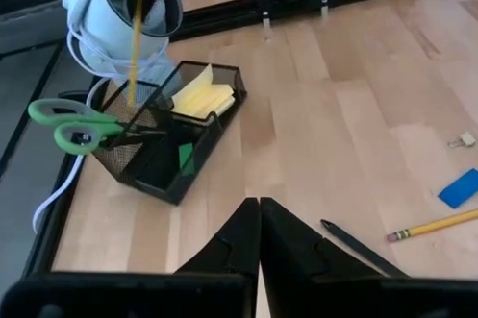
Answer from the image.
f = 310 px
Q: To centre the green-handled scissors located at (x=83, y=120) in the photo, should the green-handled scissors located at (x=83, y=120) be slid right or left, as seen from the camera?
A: right
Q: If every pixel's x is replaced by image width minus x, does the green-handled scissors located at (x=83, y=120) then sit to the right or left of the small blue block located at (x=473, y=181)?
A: right
